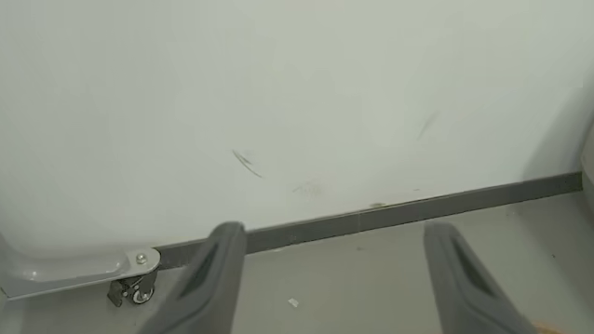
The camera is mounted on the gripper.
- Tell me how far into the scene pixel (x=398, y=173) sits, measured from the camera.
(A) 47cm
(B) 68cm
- (B)
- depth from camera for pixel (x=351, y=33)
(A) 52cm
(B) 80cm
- (A)
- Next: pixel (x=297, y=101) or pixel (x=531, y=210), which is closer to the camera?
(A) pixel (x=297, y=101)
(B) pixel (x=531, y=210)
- (A)
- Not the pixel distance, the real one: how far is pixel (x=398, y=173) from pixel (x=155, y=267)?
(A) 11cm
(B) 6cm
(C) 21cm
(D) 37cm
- (D)
